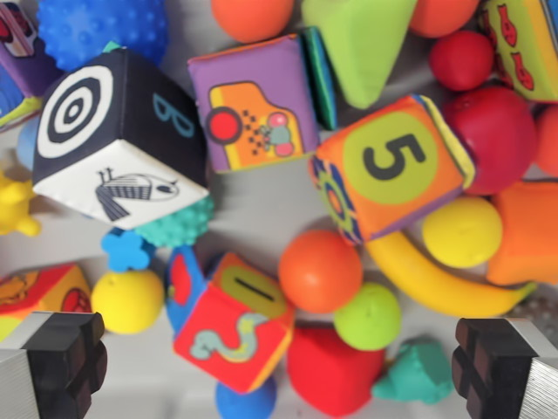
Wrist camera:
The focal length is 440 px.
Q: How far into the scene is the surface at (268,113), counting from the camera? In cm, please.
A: Looks like 29.5 cm.
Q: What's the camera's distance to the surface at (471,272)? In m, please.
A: The camera is 0.416 m from the surface at (471,272).
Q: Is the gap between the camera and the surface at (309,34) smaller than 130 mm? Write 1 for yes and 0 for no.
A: 0
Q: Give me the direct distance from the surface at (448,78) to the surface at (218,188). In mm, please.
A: It's about 207 mm.
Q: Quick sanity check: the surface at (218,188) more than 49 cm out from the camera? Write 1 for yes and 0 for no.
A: 0
